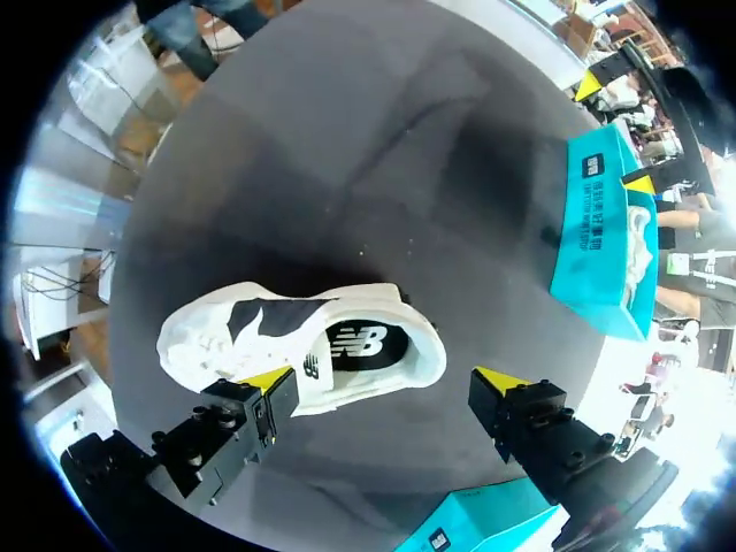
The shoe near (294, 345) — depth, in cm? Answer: 15.8 cm from the camera.
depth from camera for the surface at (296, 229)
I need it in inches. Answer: The depth is 9.6 in.
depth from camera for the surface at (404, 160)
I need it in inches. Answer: It's 10.6 in away.
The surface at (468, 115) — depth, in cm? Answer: About 28.9 cm.
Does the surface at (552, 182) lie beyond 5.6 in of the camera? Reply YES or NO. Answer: YES
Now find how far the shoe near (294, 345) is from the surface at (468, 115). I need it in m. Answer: ~0.379 m
